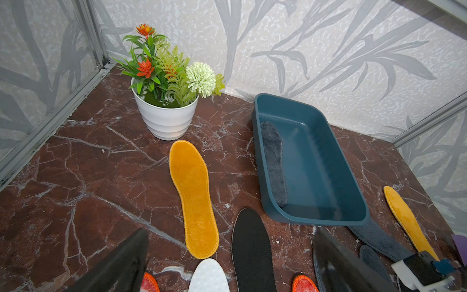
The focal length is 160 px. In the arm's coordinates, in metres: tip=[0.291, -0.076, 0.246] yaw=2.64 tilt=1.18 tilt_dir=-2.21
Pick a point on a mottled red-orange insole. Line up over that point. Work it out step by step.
Mottled red-orange insole: at (302, 283)
Where the gripper would land: (188, 271)
Offset right in the picture: about 0.209 m
Offset up in the picture: about -0.015 m
Picture right, in the arm's axes = (cos(yaw), sin(yaw)) = (cos(2.64), sin(2.64)) = (-0.877, 0.481)
Picture up, in the arm's axes = (-sin(yaw), cos(yaw)) = (-0.481, -0.877)
Move = offset right * picture right + offset up * picture up = 0.209 * (-0.877, 0.481) + (-0.015) * (-0.481, -0.877) = (-0.176, 0.114) m
Target = tip + move = (0.291, -0.076) + (-0.176, 0.114) = (0.115, 0.038) m
Length of the move = sqrt((-0.176)^2 + 0.114^2) = 0.210 m
Lined up before moving (within 0.02 m)? 0.210 >= 0.02, so no
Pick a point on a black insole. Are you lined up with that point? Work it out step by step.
Black insole: at (252, 256)
Where the gripper would land: (188, 271)
Offset right in the picture: about 0.112 m
Offset up in the picture: about 0.023 m
Picture right, in the arm's axes = (cos(yaw), sin(yaw)) = (cos(2.64), sin(2.64)) = (-0.877, 0.481)
Picture up, in the arm's axes = (-sin(yaw), cos(yaw)) = (-0.481, -0.877)
Move = offset right * picture right + offset up * picture up = 0.112 * (-0.877, 0.481) + 0.023 * (-0.481, -0.877) = (-0.109, 0.034) m
Target = tip + move = (0.291, -0.076) + (-0.109, 0.034) = (0.182, -0.042) m
Length of the move = sqrt((-0.109)^2 + 0.034^2) = 0.114 m
Lined up (within 0.02 m)? 0.114 >= 0.02, so no
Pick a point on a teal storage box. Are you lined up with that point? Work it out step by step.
Teal storage box: at (326, 200)
Where the gripper would land: (188, 271)
Offset right in the picture: about 0.332 m
Offset up in the picture: about 0.146 m
Picture right, in the arm's axes = (cos(yaw), sin(yaw)) = (cos(2.64), sin(2.64)) = (-0.877, 0.481)
Picture up, in the arm's axes = (-sin(yaw), cos(yaw)) = (-0.481, -0.877)
Move = offset right * picture right + offset up * picture up = 0.332 * (-0.877, 0.481) + 0.146 * (-0.481, -0.877) = (-0.361, 0.032) m
Target = tip + move = (0.291, -0.076) + (-0.361, 0.032) = (-0.070, -0.044) m
Length of the move = sqrt((-0.361)^2 + 0.032^2) = 0.362 m
Lined up (within 0.02 m)? 0.362 >= 0.02, so no
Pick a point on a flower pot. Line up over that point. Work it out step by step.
Flower pot: at (167, 122)
Where the gripper would land: (188, 271)
Offset right in the picture: about -0.084 m
Offset up in the picture: about 0.220 m
Picture right, in the arm's axes = (cos(yaw), sin(yaw)) = (cos(2.64), sin(2.64)) = (-0.877, 0.481)
Picture up, in the arm's axes = (-sin(yaw), cos(yaw)) = (-0.481, -0.877)
Move = offset right * picture right + offset up * picture up = -0.084 * (-0.877, 0.481) + 0.220 * (-0.481, -0.877) = (-0.032, -0.233) m
Target = tip + move = (0.291, -0.076) + (-0.032, -0.233) = (0.259, -0.309) m
Length of the move = sqrt((-0.032)^2 + (-0.233)^2) = 0.235 m
Lined up before moving (within 0.02 m)? 0.235 >= 0.02, so no
